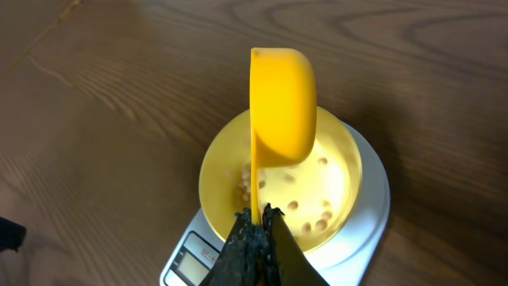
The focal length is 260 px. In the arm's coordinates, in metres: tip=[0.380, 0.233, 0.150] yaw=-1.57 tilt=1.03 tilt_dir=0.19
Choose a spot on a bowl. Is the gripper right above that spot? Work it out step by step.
Bowl: pixel (313, 189)
Spot straight below the gripper: (306, 275)
Gap right in the image ≈ 0.018 m
Gap up in the image ≈ 0.058 m
Image right, in the arm's axes = (cos(yaw), sin(yaw)) = (cos(-1.57), sin(-1.57)) = (0.001, -1.000)
Image up, in the arm's axes = (-sin(yaw), cos(yaw)) = (1.000, 0.001)
Move = gap right * image right + gap up * image up = 0.018 * (0.001, -1.000) + 0.058 * (1.000, 0.001) = (0.058, -0.018) m
Target = tip + move = (0.380, 0.233) + (0.058, -0.018) = (0.438, 0.215) m
Length of the move = sqrt(0.058^2 + (-0.018)^2) = 0.061 m
Lined up (within 0.02 m)? 0.061 >= 0.02, so no
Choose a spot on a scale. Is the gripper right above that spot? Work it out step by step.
Scale: pixel (339, 259)
Spot straight below the gripper: (306, 275)
Gap right in the image ≈ 0.029 m
Gap up in the image ≈ 0.007 m
Image right, in the arm's axes = (cos(yaw), sin(yaw)) = (cos(-1.57), sin(-1.57)) = (0.001, -1.000)
Image up, in the arm's axes = (-sin(yaw), cos(yaw)) = (1.000, 0.001)
Move = gap right * image right + gap up * image up = 0.029 * (0.001, -1.000) + 0.007 * (1.000, 0.001) = (0.007, -0.029) m
Target = tip + move = (0.380, 0.233) + (0.007, -0.029) = (0.387, 0.204) m
Length of the move = sqrt(0.007^2 + (-0.029)^2) = 0.030 m
Lined up (within 0.02 m)? 0.030 >= 0.02, so no
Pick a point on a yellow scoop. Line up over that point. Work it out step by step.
Yellow scoop: pixel (282, 83)
Spot straight below the gripper: (306, 275)
Gap right in the image ≈ 0.020 m (measured parallel to the ground, though from here the point appears left of the landing spot)
Gap up in the image ≈ 0.054 m
Image right, in the arm's axes = (cos(yaw), sin(yaw)) = (cos(-1.57), sin(-1.57)) = (0.001, -1.000)
Image up, in the arm's axes = (-sin(yaw), cos(yaw)) = (1.000, 0.001)
Move = gap right * image right + gap up * image up = 0.020 * (0.001, -1.000) + 0.054 * (1.000, 0.001) = (0.054, -0.020) m
Target = tip + move = (0.380, 0.233) + (0.054, -0.020) = (0.434, 0.213) m
Length of the move = sqrt(0.054^2 + (-0.020)^2) = 0.058 m
Lined up before the move (within 0.02 m)? 0.058 >= 0.02, so no
